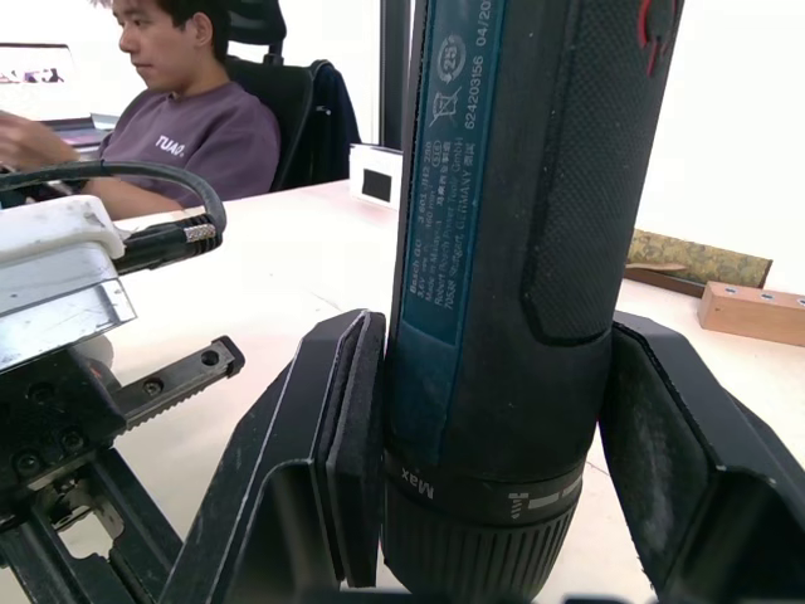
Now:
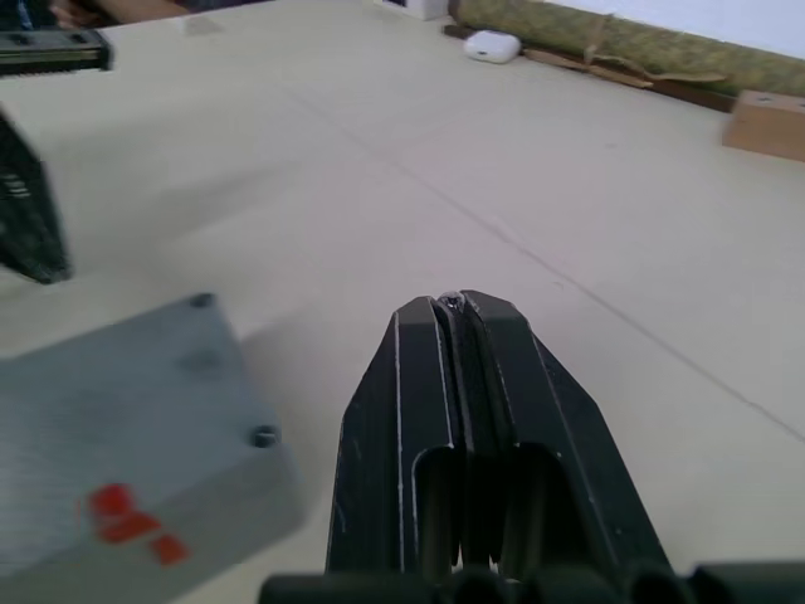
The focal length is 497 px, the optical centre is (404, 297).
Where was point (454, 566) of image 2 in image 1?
on the gripper
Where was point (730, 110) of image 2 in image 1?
[701, 296]
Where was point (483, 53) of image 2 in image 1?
hidden
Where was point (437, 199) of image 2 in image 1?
hidden
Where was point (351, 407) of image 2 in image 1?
on the gripper
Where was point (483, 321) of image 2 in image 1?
on the gripper
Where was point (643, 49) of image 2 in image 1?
hidden
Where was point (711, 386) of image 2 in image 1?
out of view
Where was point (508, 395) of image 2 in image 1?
on the gripper
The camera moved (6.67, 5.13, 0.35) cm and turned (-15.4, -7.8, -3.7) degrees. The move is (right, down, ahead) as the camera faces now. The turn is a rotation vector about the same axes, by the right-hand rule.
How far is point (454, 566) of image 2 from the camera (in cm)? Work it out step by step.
In image 1: it moves with the camera, so can't triangulate
Depth ≈ 5.9 cm
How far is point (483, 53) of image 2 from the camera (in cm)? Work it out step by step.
In image 1: hidden, so can't triangulate
Depth ≈ 45.3 cm
